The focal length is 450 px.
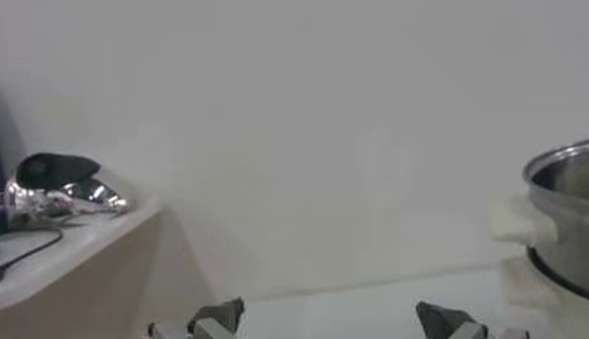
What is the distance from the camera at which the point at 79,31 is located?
2.409 ft

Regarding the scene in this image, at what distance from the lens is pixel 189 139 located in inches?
28.59

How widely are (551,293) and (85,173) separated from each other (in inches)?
24.68

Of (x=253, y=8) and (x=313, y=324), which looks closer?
(x=313, y=324)

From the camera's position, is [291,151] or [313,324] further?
[291,151]

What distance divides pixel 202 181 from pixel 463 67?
434 mm

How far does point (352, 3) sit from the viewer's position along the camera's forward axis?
0.662m

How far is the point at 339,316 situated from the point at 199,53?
44.5 centimetres

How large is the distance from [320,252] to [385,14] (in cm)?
37.1

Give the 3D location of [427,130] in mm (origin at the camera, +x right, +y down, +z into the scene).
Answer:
(199, -58, 667)

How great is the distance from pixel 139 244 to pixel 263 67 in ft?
1.185

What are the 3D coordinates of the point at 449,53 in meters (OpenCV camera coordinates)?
(0.224, -0.166, 0.650)

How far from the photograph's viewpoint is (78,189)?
0.681m

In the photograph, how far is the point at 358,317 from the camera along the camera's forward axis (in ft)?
1.998

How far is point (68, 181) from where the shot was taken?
2.226 feet

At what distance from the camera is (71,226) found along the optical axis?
64.8 cm

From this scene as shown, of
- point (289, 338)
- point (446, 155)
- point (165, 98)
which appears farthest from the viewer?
point (165, 98)

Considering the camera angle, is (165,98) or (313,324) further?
(165,98)

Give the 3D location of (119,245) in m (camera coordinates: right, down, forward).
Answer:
(-0.299, 0.131, 0.771)

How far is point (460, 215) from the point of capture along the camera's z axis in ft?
2.212

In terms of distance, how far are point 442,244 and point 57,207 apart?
58.7 cm

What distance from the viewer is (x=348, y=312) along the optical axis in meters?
0.633

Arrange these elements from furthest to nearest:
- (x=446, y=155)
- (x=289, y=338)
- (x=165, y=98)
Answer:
(x=165, y=98)
(x=446, y=155)
(x=289, y=338)
